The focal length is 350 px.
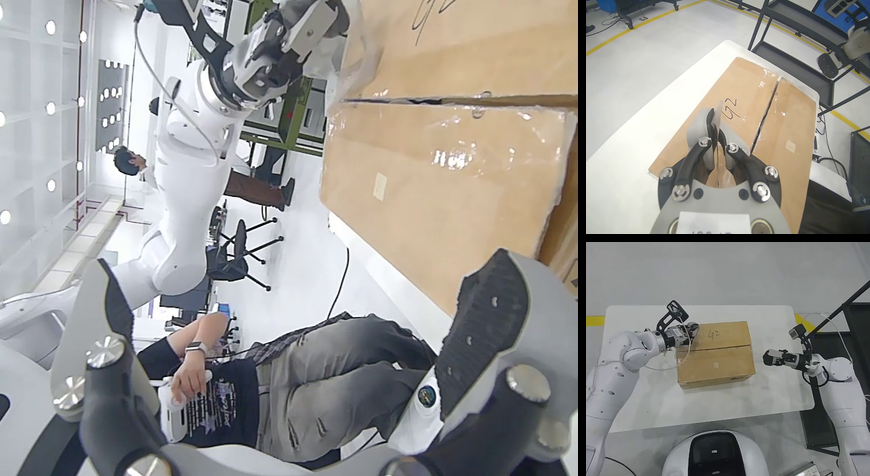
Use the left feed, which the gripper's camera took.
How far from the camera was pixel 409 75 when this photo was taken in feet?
0.859

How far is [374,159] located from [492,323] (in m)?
0.243

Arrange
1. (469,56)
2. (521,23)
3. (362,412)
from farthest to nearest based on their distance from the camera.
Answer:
(362,412) → (469,56) → (521,23)

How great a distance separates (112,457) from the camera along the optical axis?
0.204ft

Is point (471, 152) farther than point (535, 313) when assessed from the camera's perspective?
Yes

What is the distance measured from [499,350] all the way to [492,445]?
0.021 meters

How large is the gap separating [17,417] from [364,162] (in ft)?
1.527

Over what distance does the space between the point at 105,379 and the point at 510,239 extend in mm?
174

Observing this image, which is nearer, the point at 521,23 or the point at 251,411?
the point at 521,23

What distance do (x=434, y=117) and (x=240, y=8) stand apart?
1898mm

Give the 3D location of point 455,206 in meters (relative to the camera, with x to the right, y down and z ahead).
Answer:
(0.097, -0.018, 0.202)

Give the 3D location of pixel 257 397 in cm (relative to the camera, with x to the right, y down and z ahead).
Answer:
(-10.5, 50.4, 108.4)

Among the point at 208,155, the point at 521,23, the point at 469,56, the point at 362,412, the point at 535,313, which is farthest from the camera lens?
the point at 362,412

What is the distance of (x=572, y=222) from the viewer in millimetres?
139

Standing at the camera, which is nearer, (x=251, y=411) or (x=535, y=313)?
(x=535, y=313)

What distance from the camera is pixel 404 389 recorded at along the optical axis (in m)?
0.860

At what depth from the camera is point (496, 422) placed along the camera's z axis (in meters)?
0.063

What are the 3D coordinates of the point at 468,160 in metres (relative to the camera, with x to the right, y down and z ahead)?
(0.100, -0.044, 0.194)

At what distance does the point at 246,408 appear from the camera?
1079 millimetres

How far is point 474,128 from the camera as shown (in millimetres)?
190

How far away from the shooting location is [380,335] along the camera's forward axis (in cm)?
100.1

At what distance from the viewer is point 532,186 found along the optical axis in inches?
6.01

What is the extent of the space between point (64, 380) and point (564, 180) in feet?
0.617
